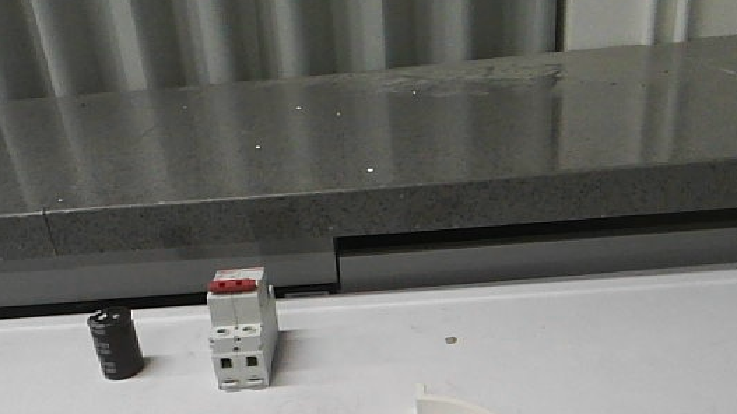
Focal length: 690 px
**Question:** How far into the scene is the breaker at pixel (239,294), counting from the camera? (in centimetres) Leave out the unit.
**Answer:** 46.2

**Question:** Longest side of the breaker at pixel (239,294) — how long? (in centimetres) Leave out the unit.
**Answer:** 8.4

